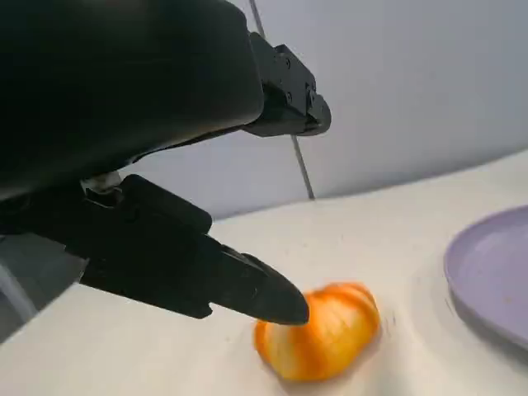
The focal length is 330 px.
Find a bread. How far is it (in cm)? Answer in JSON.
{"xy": [322, 334], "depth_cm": 23.6}
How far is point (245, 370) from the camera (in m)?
0.282
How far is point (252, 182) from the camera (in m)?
0.622
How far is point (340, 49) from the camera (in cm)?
51.3
